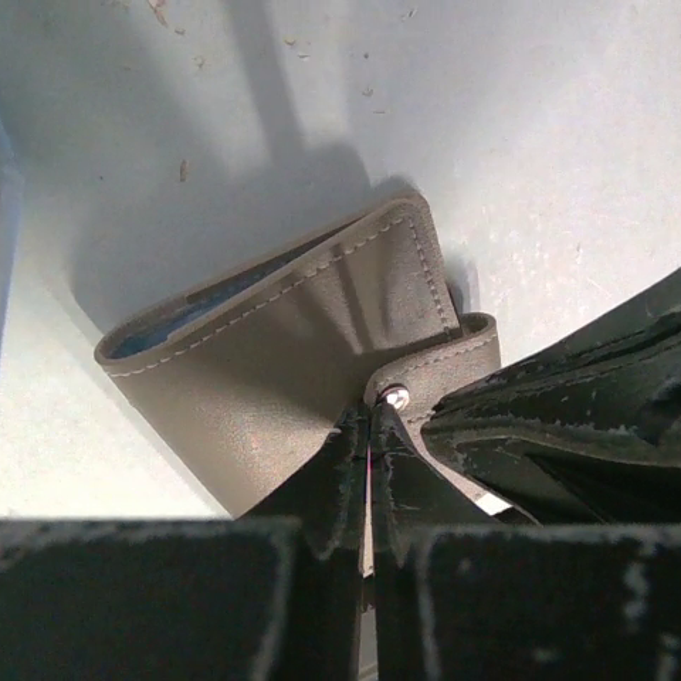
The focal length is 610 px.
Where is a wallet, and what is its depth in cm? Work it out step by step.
Pixel: (329, 327)
Edge pixels: (183, 461), (494, 321)
Apparent size = √((494 − 183)² + (461 − 321)²) = 341 px
Real size ≈ 8.4 cm
Depth = focal length × real size ÷ apparent size = 610 × 8.4 ÷ 341 = 15.0 cm
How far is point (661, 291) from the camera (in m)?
0.09
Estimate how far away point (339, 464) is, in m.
0.10
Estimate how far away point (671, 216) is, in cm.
17.5
